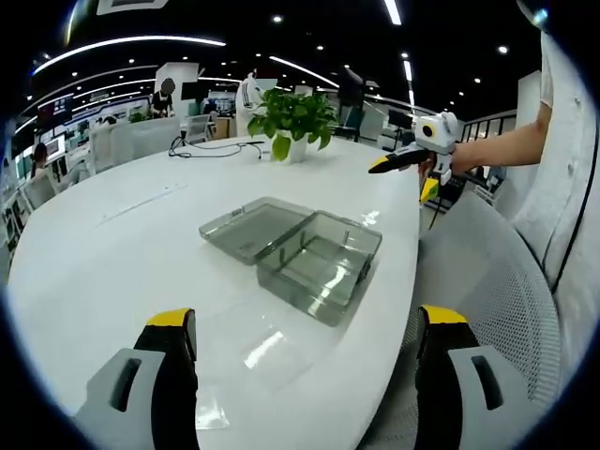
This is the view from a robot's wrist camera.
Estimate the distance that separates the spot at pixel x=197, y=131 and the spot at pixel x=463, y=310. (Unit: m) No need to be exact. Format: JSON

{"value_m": 3.29}

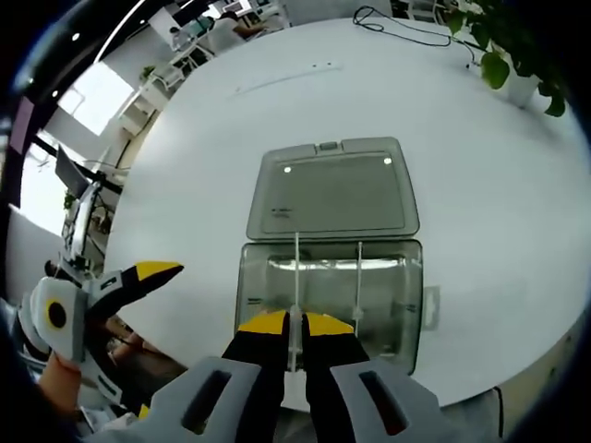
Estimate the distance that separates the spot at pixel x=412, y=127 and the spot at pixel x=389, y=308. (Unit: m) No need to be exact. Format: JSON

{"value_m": 0.23}

